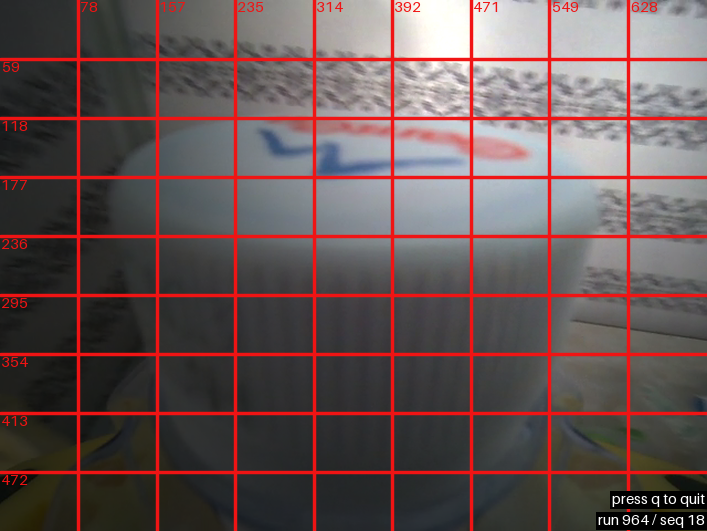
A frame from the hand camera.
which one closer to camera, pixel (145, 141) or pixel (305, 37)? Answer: pixel (305, 37)
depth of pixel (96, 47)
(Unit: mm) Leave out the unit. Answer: 490
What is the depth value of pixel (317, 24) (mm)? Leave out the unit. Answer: 480
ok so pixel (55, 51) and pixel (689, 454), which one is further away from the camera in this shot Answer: pixel (689, 454)
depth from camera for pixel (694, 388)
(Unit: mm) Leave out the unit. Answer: 628
